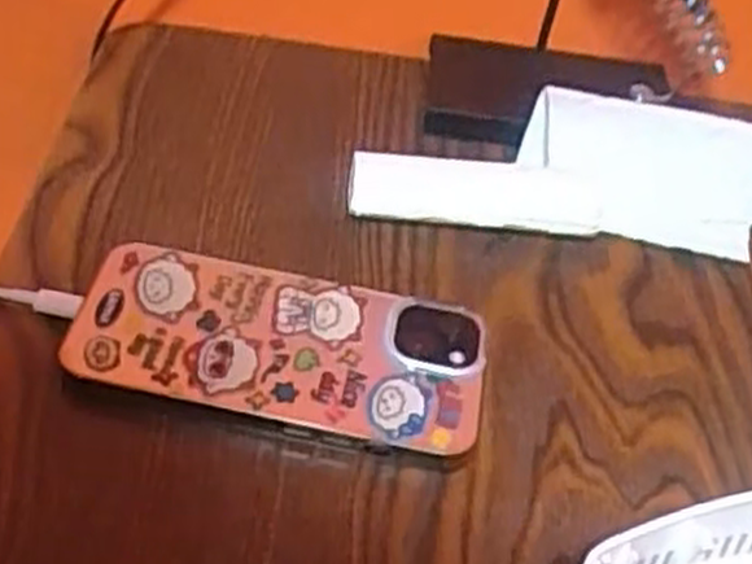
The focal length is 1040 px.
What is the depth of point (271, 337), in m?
0.36
